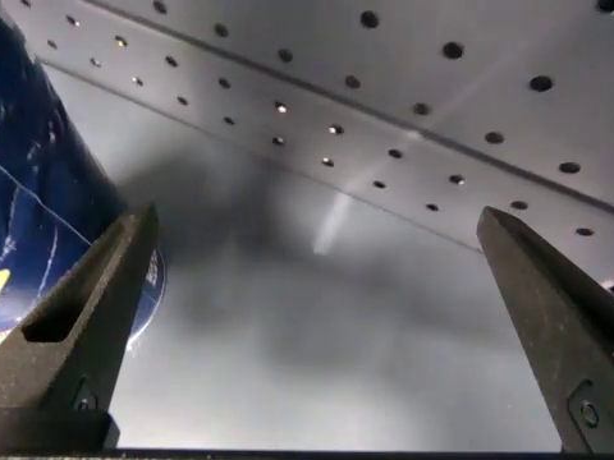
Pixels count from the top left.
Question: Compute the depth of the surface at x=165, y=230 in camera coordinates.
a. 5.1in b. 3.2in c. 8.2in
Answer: c.

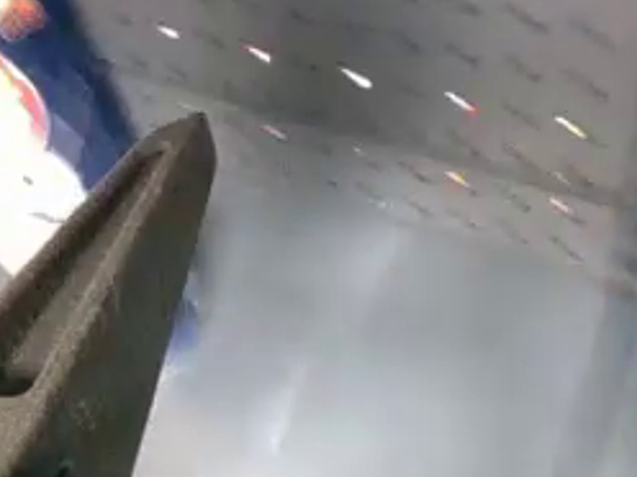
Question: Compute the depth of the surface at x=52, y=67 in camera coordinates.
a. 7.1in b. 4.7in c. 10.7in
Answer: c.

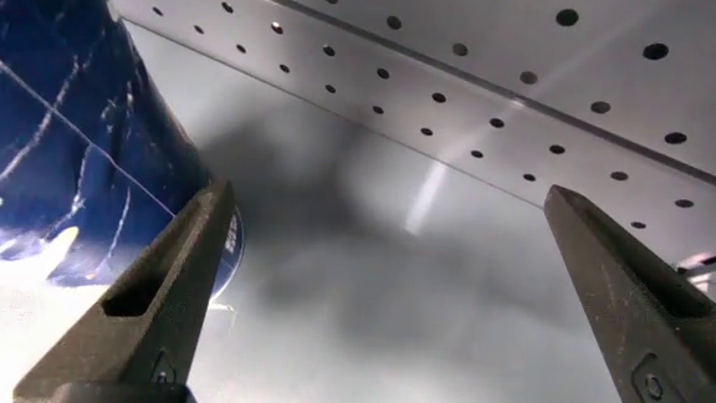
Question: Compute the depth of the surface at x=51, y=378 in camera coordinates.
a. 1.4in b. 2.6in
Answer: b.

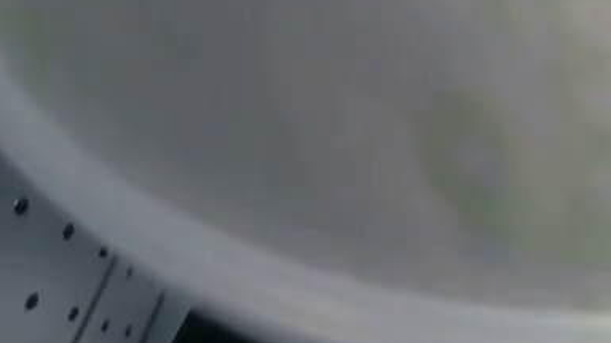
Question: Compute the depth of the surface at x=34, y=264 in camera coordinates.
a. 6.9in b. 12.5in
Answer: a.

